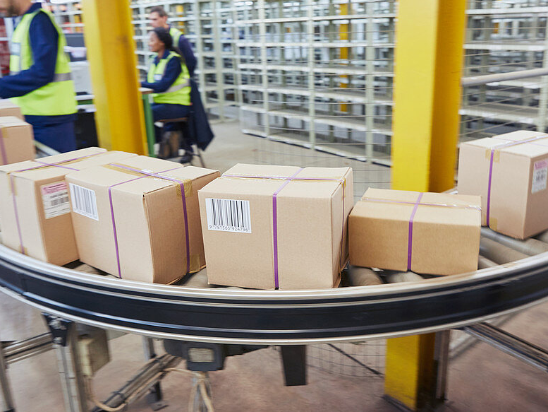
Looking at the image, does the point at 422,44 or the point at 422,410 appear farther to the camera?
the point at 422,410

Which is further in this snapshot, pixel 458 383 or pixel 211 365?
pixel 458 383

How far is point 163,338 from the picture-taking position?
147 cm

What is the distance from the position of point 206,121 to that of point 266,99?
2.87 feet

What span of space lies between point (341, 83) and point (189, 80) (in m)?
2.70

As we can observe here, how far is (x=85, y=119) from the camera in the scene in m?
5.87

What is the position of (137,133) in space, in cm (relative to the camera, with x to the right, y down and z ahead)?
(-102, -55, 375)

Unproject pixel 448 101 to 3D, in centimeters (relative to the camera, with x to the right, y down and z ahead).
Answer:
(71, -43, 194)

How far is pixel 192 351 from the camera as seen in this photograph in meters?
1.50

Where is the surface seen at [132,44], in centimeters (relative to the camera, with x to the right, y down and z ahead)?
(-100, -114, 352)

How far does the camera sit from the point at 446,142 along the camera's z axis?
2009mm

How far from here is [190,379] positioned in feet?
9.31

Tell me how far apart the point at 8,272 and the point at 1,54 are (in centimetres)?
738

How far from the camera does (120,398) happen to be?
1990mm

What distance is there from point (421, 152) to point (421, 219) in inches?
24.6

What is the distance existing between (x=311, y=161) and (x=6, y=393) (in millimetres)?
5325

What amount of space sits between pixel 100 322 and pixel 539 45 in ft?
17.1

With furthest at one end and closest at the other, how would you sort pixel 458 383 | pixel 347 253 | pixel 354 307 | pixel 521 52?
pixel 521 52 > pixel 458 383 > pixel 347 253 > pixel 354 307

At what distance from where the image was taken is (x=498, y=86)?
20.8ft

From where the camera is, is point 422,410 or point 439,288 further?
point 422,410

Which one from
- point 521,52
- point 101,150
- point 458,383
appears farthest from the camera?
point 521,52

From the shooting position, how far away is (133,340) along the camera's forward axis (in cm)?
324

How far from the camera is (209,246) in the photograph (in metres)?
1.45
